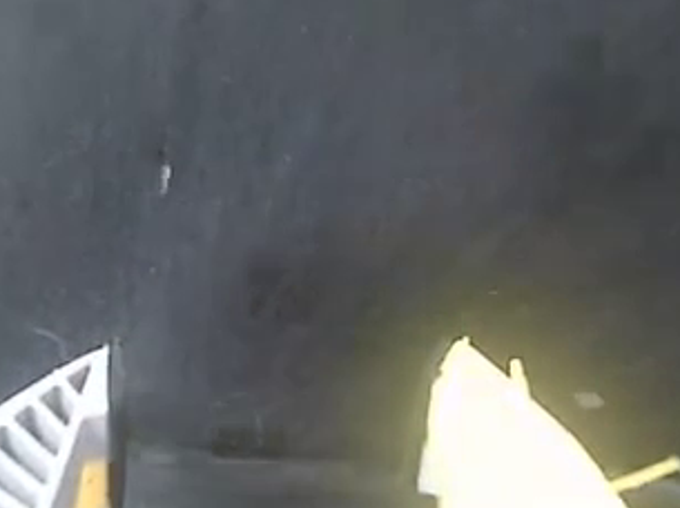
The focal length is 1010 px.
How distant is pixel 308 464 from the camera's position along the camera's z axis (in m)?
0.158

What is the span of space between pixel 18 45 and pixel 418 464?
0.088 meters

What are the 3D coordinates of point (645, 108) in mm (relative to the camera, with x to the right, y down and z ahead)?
(44, -21, 154)

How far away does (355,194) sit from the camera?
6.06 inches

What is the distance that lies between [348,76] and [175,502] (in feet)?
0.232

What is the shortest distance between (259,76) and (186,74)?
0.011 m

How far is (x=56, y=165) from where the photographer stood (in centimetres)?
15.2

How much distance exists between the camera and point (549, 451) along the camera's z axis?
0.105 meters

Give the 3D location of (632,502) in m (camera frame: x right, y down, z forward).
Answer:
(0.043, 0.037, 0.159)

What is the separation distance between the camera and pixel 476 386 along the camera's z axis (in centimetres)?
11.6

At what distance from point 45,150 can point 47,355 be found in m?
0.032

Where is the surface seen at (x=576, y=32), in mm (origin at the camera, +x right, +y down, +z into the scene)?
(34, -32, 153)

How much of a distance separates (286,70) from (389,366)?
4.7cm

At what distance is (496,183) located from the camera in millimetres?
154

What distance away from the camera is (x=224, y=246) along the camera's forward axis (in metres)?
0.154

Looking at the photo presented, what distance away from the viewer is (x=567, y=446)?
10.6cm

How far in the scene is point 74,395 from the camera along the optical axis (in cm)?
11.1

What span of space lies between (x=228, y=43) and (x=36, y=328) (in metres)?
0.053
